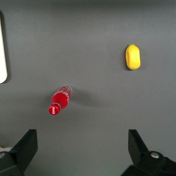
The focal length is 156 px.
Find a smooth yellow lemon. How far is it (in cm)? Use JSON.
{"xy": [132, 57], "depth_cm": 51.1}
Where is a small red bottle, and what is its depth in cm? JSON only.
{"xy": [60, 100], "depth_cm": 44.0}
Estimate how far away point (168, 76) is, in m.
0.573
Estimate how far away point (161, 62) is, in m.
0.564
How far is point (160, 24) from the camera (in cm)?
54.0
